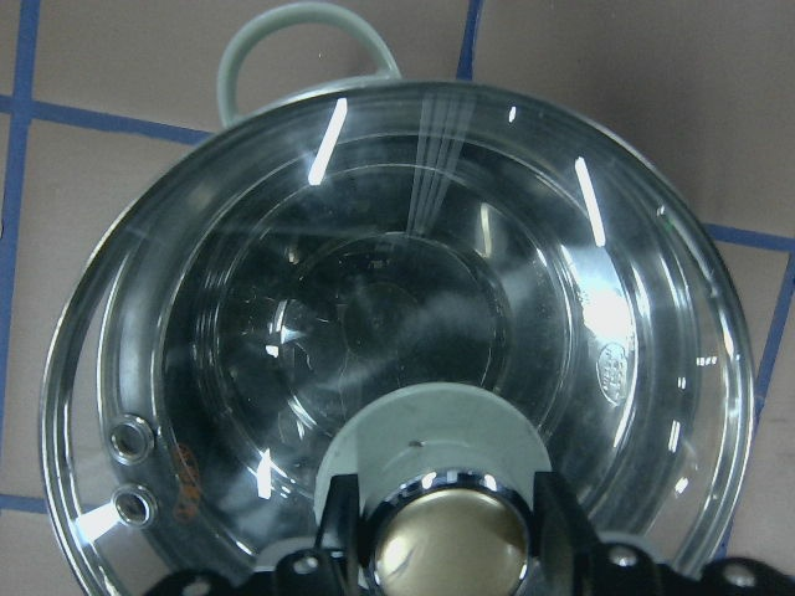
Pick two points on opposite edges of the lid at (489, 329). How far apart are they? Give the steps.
Actual size ≈ 23.4 cm
Edge pixels: (52, 347), (742, 319)
Size in the image = √((742 − 52)² + (347 − 319)²) = 691 px
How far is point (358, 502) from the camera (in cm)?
14.3
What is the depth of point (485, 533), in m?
0.151
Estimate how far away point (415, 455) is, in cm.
16.2
